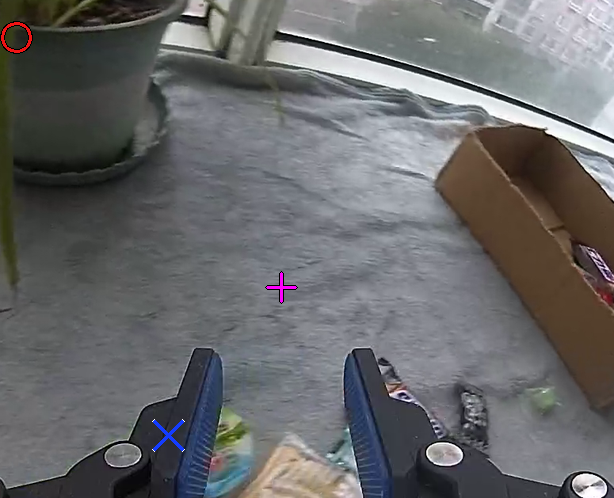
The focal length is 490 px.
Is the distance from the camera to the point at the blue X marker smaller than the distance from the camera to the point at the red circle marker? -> Yes.
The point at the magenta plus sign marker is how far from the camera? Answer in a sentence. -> The depth is 290 millimetres.
